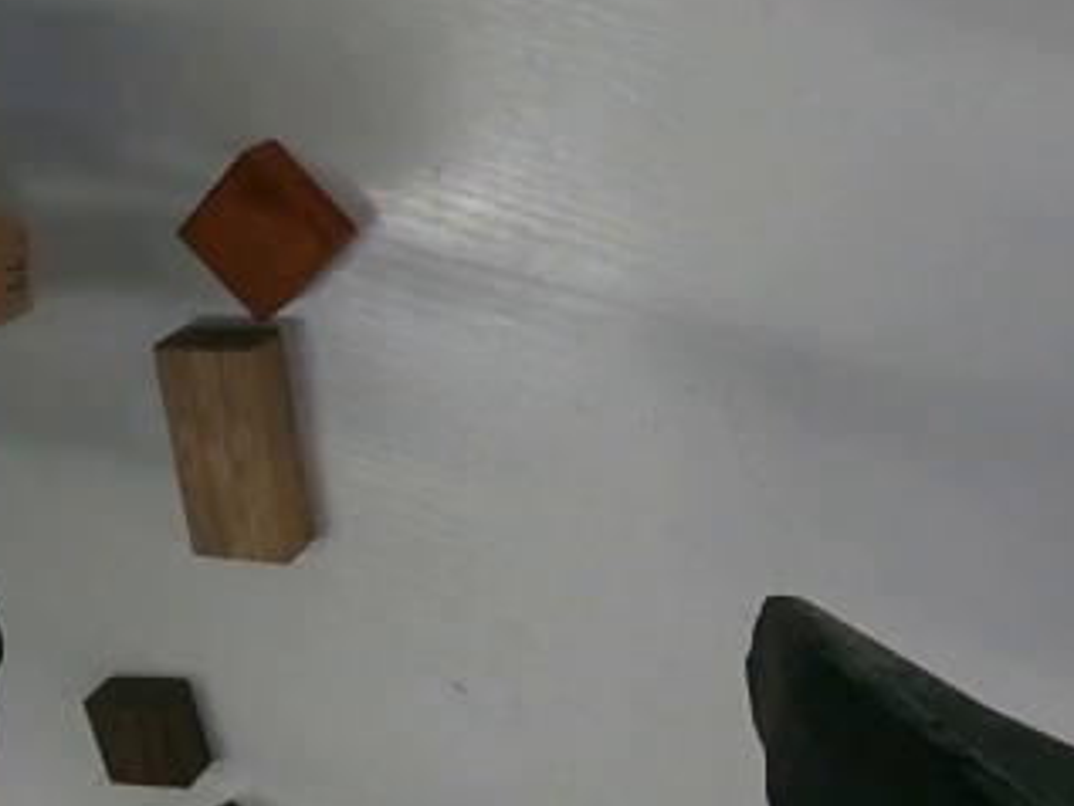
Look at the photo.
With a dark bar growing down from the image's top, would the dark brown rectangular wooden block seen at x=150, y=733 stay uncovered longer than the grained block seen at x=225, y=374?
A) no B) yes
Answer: B)
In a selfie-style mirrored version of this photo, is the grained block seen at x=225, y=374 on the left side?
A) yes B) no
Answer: B)
